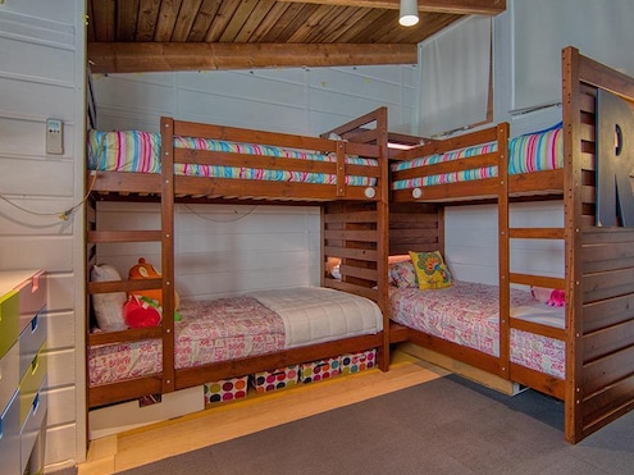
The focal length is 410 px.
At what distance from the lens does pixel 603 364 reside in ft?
7.14

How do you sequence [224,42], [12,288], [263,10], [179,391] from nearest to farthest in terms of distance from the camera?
[12,288]
[179,391]
[263,10]
[224,42]

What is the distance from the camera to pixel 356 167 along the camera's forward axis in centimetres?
308

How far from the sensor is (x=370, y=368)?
3.23 m

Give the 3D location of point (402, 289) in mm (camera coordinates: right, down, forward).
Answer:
(759, 459, 3538)

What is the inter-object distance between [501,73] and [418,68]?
1.20 m

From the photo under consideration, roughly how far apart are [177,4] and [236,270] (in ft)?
6.95

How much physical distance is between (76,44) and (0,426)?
1736mm

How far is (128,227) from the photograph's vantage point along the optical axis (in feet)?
11.0

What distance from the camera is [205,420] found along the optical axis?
2.53 meters

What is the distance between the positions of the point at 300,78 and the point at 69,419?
3243 millimetres

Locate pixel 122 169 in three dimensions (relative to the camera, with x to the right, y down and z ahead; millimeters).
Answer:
(-1082, -383, 2371)

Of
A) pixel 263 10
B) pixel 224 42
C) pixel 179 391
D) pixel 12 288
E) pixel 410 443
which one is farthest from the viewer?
pixel 224 42

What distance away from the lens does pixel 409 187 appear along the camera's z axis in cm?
335

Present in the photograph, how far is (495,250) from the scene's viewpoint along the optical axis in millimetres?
3675

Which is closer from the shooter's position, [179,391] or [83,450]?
[83,450]

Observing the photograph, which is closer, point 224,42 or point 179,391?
point 179,391

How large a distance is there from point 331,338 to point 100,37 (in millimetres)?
2855

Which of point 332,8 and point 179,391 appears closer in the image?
point 179,391

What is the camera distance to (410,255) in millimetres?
3803

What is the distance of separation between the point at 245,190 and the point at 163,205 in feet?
1.64

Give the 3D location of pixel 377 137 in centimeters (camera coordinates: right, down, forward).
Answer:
(48, -80, 320)

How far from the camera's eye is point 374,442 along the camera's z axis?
215 centimetres
